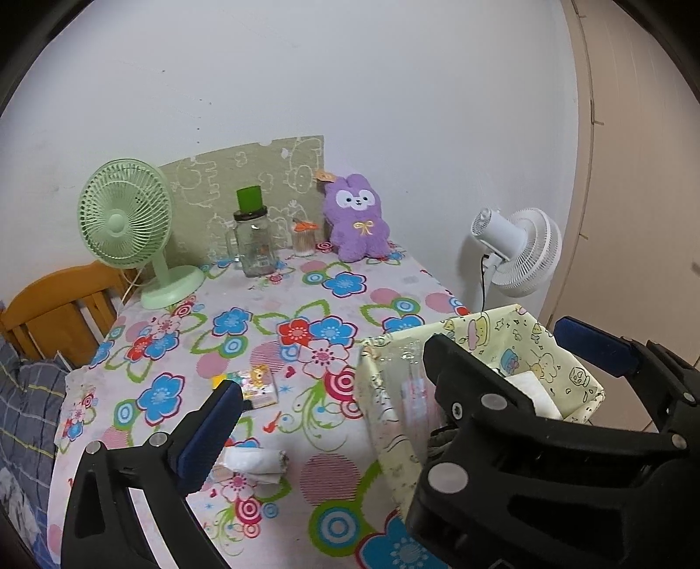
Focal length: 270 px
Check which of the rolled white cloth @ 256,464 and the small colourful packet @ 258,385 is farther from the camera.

small colourful packet

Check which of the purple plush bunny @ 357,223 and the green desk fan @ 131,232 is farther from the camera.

purple plush bunny

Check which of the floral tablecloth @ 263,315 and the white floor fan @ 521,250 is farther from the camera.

white floor fan

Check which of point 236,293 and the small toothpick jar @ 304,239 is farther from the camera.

small toothpick jar @ 304,239

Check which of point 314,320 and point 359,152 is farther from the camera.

point 359,152

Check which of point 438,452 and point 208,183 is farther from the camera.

point 208,183

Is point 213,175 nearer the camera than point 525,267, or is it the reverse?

point 213,175

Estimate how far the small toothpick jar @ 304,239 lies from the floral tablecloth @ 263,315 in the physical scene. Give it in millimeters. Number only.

242

